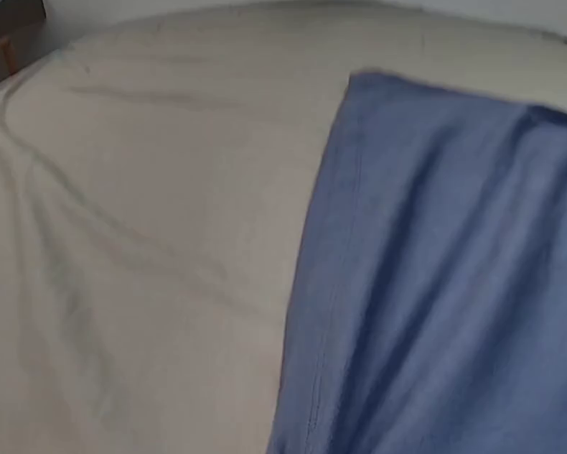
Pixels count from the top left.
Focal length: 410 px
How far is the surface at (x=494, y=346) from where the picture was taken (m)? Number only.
0.174
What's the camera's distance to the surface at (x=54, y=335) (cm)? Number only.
20.8
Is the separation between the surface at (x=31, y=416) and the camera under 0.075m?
No
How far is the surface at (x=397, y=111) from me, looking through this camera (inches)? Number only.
15.4
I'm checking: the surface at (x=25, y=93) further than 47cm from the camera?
Yes
